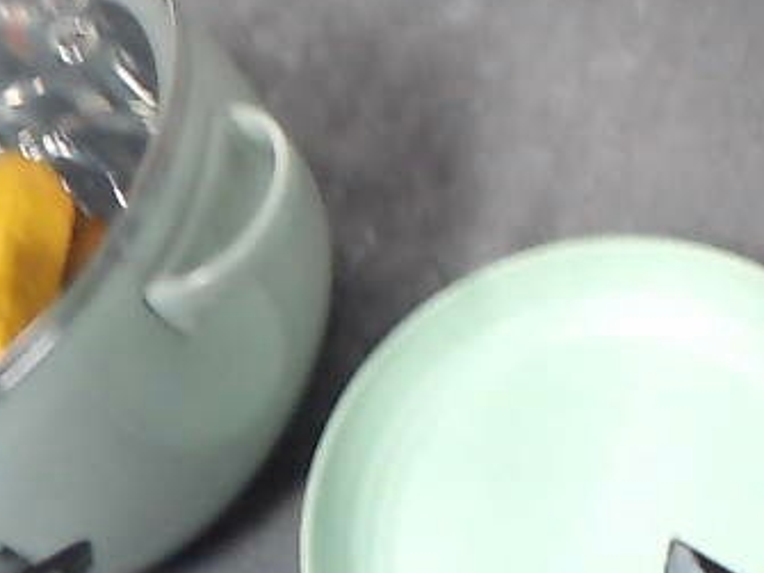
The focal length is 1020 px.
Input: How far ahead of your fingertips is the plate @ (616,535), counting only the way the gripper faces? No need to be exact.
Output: 19 cm.
